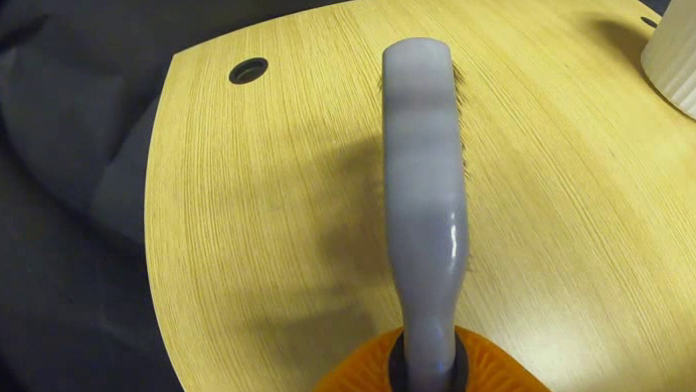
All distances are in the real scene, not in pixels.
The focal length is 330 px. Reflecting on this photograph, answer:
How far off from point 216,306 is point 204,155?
0.441 ft

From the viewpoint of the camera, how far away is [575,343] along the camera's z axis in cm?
13.7

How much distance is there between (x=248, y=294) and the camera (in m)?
0.191

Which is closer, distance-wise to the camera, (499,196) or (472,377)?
(472,377)

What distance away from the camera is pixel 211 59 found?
12.03 inches

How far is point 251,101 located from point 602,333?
0.337 metres

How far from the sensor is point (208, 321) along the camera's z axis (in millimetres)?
187

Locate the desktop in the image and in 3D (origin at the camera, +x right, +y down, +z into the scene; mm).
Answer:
[589, 224], at (160, 24, 168)

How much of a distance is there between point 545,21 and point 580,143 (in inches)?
8.26

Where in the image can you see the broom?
[422,192]

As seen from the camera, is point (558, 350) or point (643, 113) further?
point (643, 113)

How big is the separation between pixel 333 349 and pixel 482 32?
0.341 m

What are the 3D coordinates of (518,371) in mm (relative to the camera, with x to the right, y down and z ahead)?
(56, 74, 86)

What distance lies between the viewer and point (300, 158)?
0.228 m

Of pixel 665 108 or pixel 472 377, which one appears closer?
pixel 472 377

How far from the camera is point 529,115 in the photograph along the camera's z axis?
8.42 inches

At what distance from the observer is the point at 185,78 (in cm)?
30.0

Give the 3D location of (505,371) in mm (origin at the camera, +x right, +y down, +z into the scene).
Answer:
(51, 73, 88)

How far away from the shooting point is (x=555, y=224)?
0.174m
